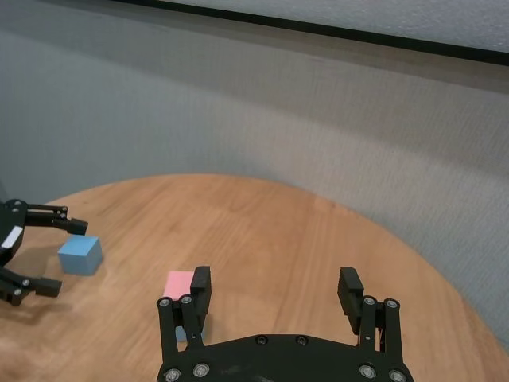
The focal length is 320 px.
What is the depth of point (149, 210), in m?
0.444
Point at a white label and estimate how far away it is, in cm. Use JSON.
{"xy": [17, 231], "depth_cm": 29.4}
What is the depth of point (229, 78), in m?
0.525
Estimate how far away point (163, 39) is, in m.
0.566
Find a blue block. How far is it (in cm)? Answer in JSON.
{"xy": [80, 255], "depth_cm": 32.0}
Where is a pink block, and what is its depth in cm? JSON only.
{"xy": [179, 280], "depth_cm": 26.7}
